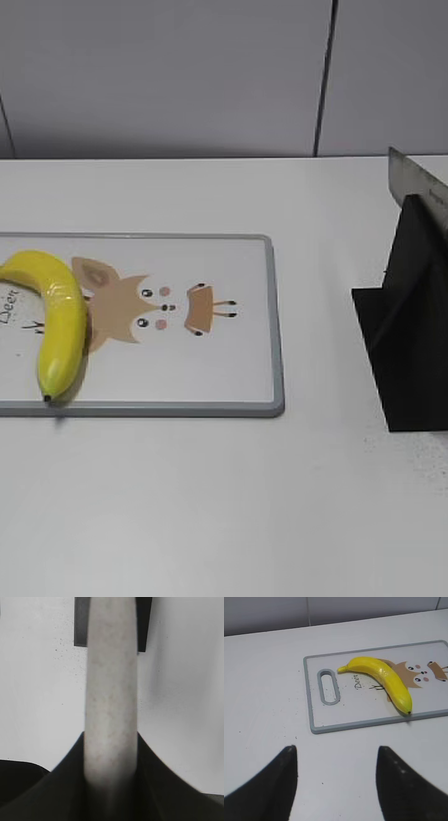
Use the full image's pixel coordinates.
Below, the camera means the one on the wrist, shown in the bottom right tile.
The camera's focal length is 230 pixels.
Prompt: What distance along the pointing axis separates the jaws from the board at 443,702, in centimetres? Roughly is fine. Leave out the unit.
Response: 33

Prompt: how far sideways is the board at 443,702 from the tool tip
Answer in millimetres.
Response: right: 218

